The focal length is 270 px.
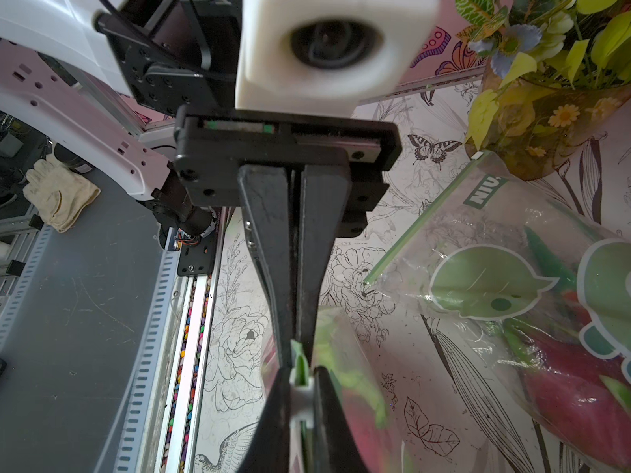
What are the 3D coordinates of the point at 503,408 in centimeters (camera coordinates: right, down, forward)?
(22.2, 19.0, 33.3)

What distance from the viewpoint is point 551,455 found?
31.0 cm

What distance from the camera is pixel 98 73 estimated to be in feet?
0.597

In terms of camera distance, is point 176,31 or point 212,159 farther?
point 176,31

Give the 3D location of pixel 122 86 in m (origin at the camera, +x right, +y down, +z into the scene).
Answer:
(-0.141, -0.102, 0.184)

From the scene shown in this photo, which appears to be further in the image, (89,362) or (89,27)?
(89,362)

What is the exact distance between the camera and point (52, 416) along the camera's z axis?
1.416ft

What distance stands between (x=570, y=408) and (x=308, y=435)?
0.315 meters

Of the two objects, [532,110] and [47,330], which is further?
[47,330]

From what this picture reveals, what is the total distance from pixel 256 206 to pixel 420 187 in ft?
1.388

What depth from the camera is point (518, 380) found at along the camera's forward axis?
0.967 feet

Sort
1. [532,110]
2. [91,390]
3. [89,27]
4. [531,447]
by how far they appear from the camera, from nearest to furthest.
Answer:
[89,27], [531,447], [532,110], [91,390]

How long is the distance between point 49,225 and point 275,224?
0.826 m

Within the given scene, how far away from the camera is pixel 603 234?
0.995 feet

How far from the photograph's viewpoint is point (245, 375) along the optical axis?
40.2cm

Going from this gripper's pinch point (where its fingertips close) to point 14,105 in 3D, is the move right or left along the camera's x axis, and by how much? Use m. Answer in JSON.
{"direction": "left", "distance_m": 0.298}

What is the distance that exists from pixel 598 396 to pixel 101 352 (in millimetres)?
673

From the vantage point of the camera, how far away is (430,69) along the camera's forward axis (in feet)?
1.960

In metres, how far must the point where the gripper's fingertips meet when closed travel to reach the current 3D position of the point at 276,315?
0.024

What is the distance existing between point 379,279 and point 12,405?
683 mm

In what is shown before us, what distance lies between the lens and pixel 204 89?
16.7 centimetres

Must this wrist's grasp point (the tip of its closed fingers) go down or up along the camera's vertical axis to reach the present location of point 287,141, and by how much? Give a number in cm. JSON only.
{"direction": "up", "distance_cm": 8.5}

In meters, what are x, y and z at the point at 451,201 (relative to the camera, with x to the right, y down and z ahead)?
(0.193, -0.047, 0.391)

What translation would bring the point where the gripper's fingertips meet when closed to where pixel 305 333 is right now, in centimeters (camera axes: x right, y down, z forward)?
(0.1, -1.4, 0.7)

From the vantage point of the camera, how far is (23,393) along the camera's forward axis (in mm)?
458

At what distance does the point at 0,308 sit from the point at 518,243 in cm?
97.3

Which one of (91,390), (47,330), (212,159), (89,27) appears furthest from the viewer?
(47,330)
